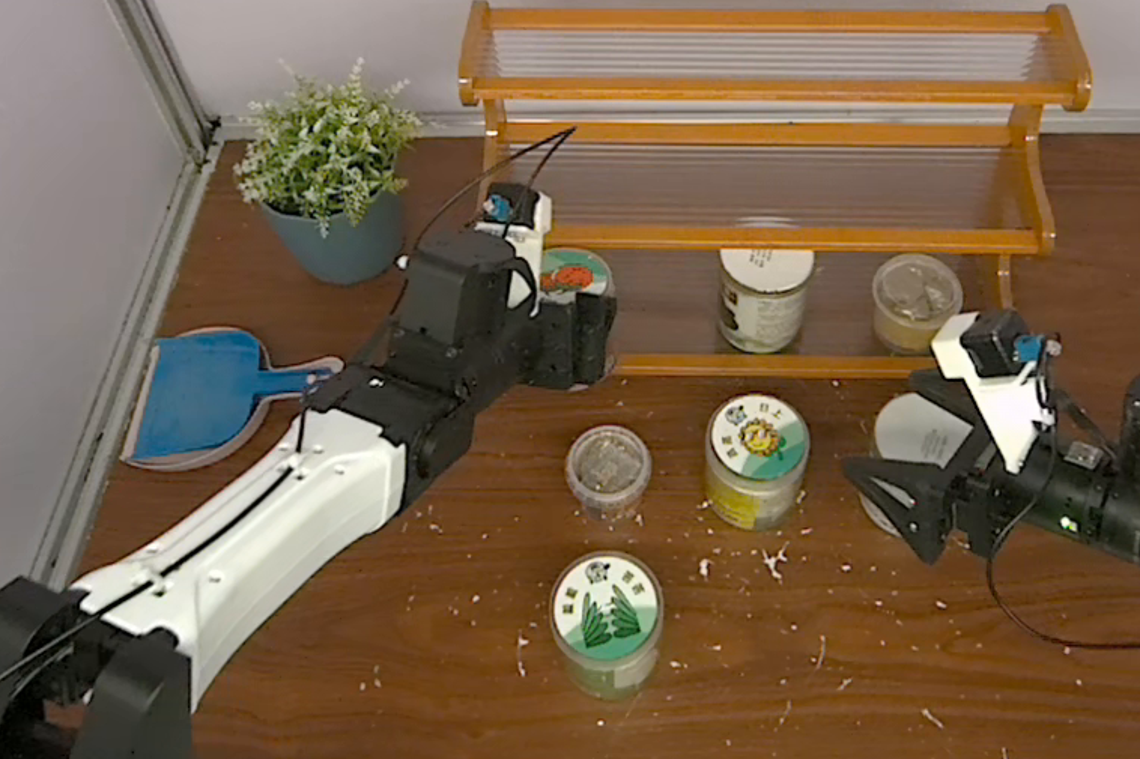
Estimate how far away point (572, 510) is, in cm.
93.6
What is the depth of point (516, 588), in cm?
90.1
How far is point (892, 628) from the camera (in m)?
0.877
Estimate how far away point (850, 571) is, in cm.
90.7
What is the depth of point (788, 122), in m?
1.299
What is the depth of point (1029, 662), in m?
0.866
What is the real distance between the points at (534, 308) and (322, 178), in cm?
32.1
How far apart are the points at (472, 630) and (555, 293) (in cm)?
28.2
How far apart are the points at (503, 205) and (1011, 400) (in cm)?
36.7
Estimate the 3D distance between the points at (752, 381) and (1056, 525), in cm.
41.1
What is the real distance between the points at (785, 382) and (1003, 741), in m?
0.343
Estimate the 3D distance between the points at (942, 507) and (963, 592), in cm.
31.3
